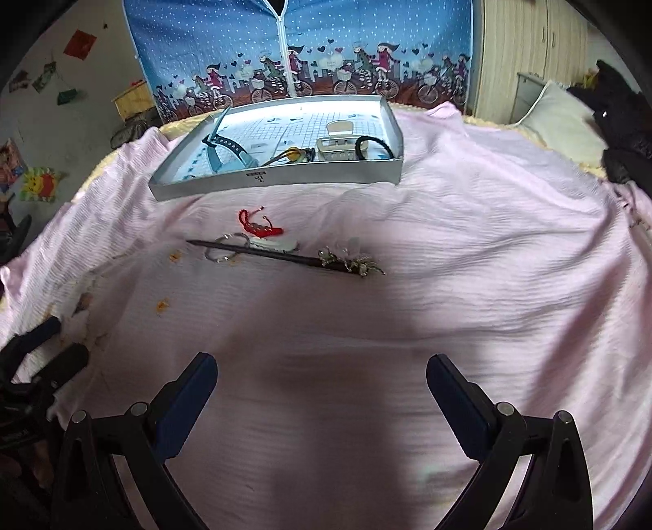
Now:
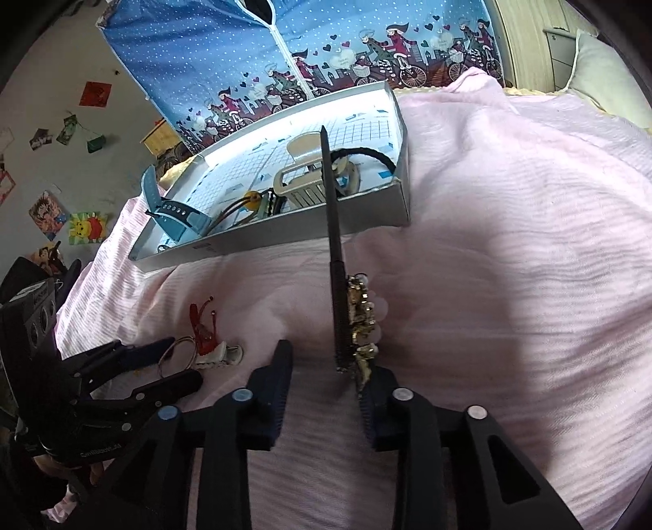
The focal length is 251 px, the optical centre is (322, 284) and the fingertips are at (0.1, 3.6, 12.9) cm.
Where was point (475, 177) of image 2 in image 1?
[438, 166]
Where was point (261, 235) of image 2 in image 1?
[303, 174]
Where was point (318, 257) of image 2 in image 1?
[352, 190]
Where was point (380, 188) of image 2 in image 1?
[391, 160]
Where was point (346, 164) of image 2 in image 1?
[369, 144]
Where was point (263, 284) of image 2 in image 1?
[312, 201]
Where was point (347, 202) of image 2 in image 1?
[373, 164]
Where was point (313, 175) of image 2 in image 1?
[346, 146]
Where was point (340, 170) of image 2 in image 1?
[366, 147]
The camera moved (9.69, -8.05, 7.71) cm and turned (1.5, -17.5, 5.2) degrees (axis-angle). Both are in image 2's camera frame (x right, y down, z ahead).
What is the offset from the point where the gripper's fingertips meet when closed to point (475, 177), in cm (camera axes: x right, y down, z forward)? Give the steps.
Match in image 1: (438, 166)
Lens distortion: noticeable, but triangulation still works here
Corrected for the turn = (438, 166) rotated by (-1.5, 17.5, -5.2) degrees = (533, 134)
Disparity in x = 533 - 475 = 58 px
Pixels from centre = 533 - 322 = 211 px
Depth = (focal length * move right - pixels from centre * move ahead) / disparity = (251 * 9.69 - 211 * 7.71) / 58 = (2432.19 - 1626.81) / 58 = 805.38 / 58 = 13.9 cm
Right of the camera ~ 10.7 cm
Down from the camera ~ -7.5 cm
Offset = (right, down, depth) - fingertips = (10.7, -7.5, 13.9) - (0.1, 3.6, 12.9) = (10.6, -11.1, 1.0) cm
Between the fingers? no
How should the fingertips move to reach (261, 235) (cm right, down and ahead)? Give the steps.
Match in image 1: (303, 174)
Lens distortion: small
Corrected for the turn = (303, 174) rotated by (-1.5, 17.5, -5.2) degrees = (371, 179)
Disparity in x = 371 - 261 = 110 px
Pixels from centre = 371 - 322 = 49 px
Depth = (focal length * move right - pixels from centre * move ahead) / disparity = (251 * 9.69 - 49 * 7.71) / 110 = (2432.19 - 377.79) / 110 = 2054.4 / 110 = 18.7 cm
Right of the camera ~ -4.6 cm
Down from the camera ~ -3.8 cm
Offset = (right, down, depth) - fingertips = (-4.6, -3.8, 18.7) - (0.1, 3.6, 12.9) = (-4.7, -7.4, 5.8) cm
Between the fingers? no
